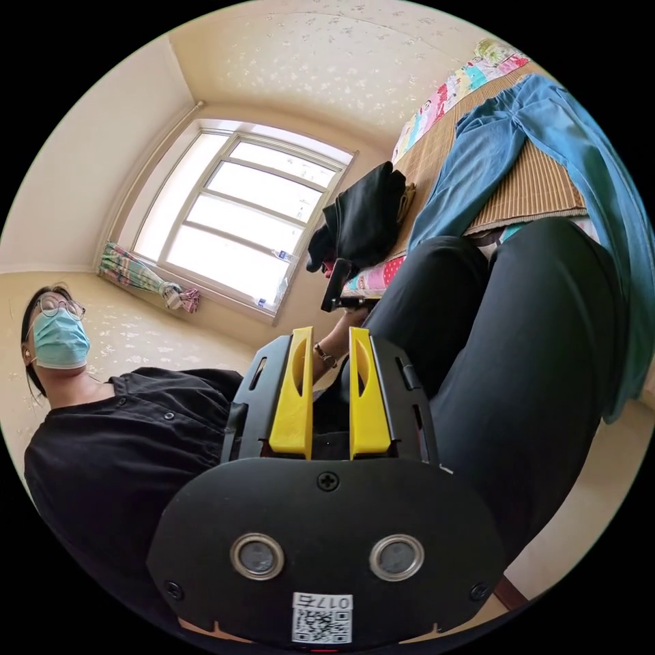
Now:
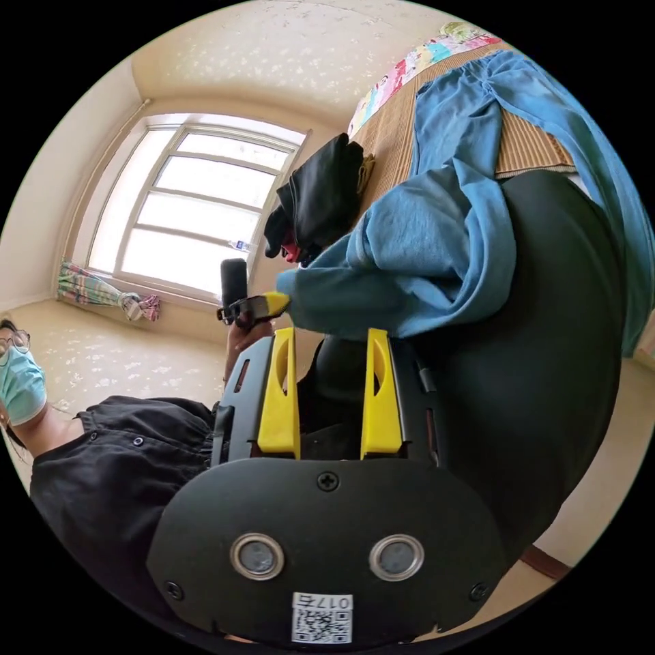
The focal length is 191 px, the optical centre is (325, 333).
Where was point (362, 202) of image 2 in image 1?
[401, 232]
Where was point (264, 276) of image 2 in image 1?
[302, 288]
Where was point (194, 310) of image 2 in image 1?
[231, 309]
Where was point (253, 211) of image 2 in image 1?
[298, 225]
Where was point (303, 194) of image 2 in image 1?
[347, 216]
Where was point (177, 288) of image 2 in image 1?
[218, 286]
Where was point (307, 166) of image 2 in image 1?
[353, 190]
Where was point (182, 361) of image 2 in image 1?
[213, 355]
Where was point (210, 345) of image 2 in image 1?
[242, 345]
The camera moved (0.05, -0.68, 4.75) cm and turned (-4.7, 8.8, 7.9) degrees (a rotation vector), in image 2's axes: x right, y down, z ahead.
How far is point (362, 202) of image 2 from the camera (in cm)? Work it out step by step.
Same point in image 1: (401, 232)
Lens distortion: too large to triangulate
Depth by eye ≈ 57.1 cm
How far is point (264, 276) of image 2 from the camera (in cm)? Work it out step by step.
Same point in image 1: (302, 288)
Lens distortion: small
Corrected for the turn = (302, 288) rotated by (4.7, -8.8, -7.9) degrees = (263, 275)
Disparity in x = 263 - 264 = -1 px, too small to triangulate
Depth by eye ≈ 173.6 cm
